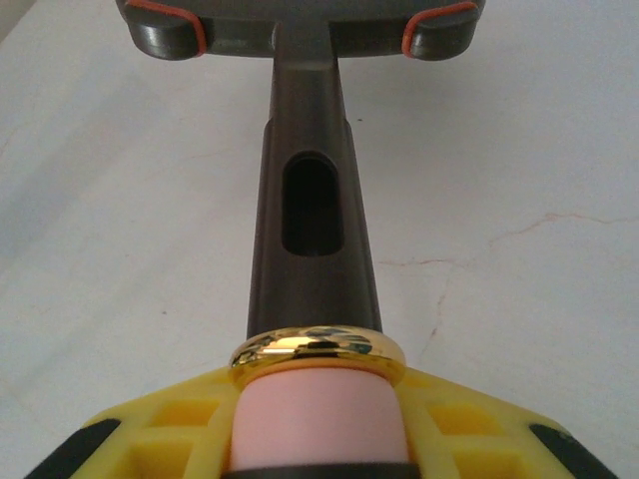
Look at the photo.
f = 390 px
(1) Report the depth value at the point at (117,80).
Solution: Approx. 376 mm
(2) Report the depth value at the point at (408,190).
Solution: Approx. 212 mm
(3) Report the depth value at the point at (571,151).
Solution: Approx. 188 mm
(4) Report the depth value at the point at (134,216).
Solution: Approx. 284 mm
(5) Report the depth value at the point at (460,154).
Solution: Approx. 209 mm
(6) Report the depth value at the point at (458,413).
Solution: Approx. 72 mm
